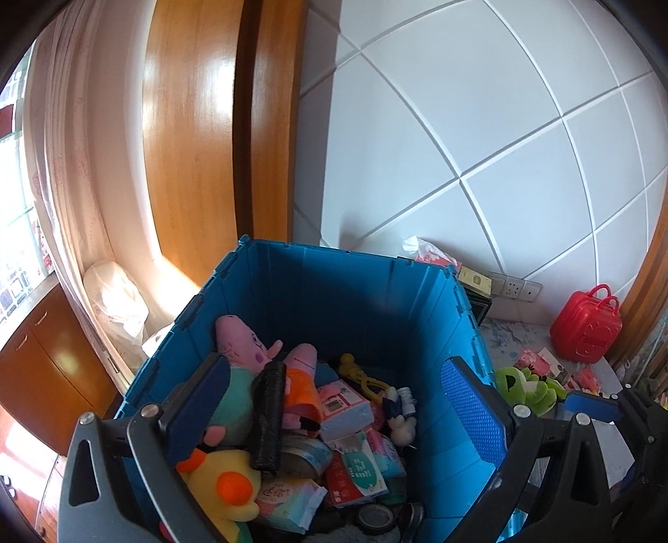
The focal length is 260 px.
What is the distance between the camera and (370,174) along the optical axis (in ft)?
2.03

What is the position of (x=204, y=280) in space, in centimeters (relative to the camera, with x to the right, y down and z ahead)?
(-38.8, -0.9, 70.2)

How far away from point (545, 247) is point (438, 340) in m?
0.60

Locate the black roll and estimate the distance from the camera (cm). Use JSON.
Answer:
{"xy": [267, 414], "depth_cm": 27.4}

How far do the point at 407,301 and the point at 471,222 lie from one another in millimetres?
351

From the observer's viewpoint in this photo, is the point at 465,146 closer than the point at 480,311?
Yes

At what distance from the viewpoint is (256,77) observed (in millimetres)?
411

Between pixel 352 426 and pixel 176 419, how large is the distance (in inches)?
13.45

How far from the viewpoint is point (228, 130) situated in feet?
1.48

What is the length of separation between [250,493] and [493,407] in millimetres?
246

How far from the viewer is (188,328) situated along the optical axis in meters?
0.28

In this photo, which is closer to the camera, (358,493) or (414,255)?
(358,493)

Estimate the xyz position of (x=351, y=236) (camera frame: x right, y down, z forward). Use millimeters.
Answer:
(53, -134, 731)

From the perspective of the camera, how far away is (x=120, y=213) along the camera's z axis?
0.79 meters

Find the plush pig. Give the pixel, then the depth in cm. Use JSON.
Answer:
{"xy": [246, 347], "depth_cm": 34.7}

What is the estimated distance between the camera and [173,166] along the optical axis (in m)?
0.51

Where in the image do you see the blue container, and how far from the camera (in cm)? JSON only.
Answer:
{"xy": [334, 293], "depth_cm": 50.9}

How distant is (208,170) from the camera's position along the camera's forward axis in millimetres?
507

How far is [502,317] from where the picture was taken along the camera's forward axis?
0.79 meters

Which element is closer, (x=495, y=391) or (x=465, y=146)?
(x=495, y=391)
